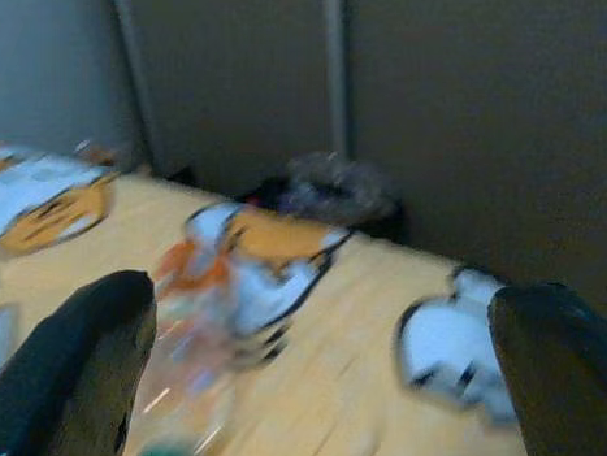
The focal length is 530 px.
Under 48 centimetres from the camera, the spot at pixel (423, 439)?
yes
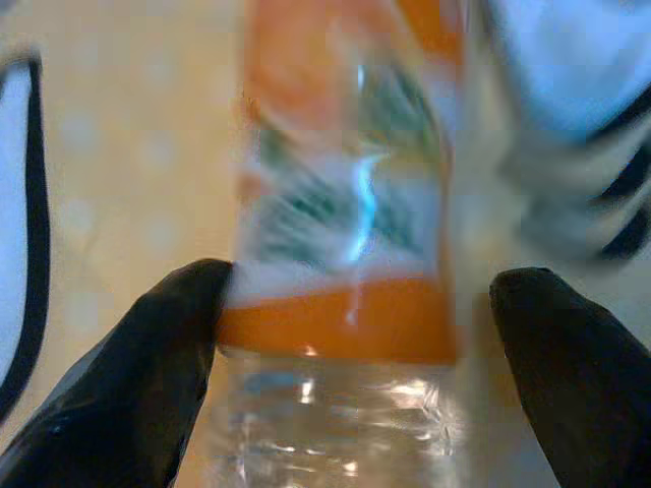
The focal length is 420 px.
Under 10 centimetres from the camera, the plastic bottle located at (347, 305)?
yes
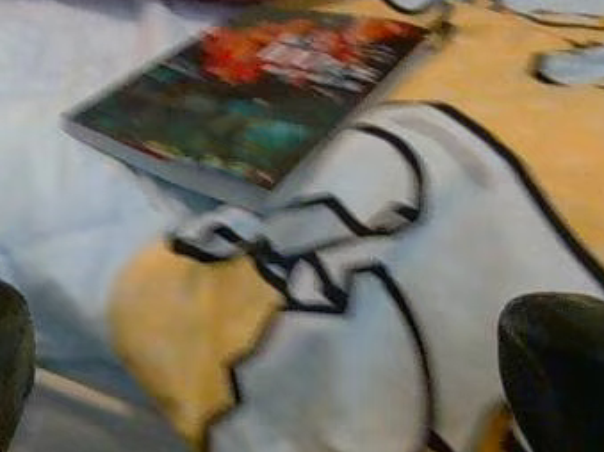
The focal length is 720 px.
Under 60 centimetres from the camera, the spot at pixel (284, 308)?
yes
